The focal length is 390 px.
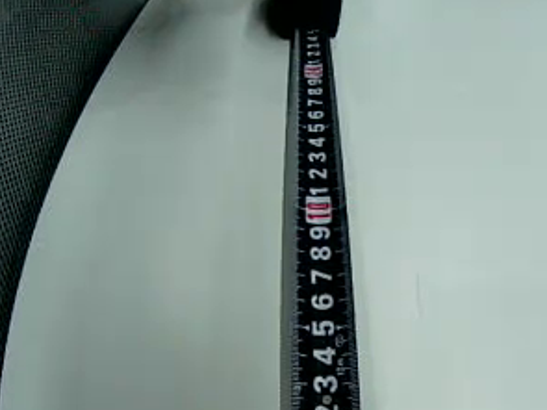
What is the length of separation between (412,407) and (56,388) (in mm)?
148

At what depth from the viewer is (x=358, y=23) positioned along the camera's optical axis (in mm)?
265

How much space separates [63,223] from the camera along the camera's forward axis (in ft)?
0.628

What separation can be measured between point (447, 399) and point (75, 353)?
15.5 cm

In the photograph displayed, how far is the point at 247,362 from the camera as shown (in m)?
0.138

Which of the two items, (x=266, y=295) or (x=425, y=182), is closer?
(x=266, y=295)

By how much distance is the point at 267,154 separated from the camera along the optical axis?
196 millimetres

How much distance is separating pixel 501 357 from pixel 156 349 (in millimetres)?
137

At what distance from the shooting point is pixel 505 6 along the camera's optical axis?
0.925 feet

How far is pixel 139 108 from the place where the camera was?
236 mm

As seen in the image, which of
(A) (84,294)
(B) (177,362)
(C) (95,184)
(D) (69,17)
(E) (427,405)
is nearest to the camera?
(E) (427,405)

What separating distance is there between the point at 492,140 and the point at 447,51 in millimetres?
87

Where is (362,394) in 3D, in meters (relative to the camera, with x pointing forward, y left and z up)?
(0.126, -0.031, -0.067)

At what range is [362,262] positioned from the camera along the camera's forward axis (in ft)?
0.512

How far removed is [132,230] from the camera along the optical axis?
18.1 centimetres

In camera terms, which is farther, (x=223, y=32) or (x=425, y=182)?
(x=223, y=32)

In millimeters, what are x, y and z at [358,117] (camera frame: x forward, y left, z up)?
(204, -44, 47)

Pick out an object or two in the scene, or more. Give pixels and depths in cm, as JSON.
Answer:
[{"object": "dark numbered blade", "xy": [321, 242], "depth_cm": 14.9}]
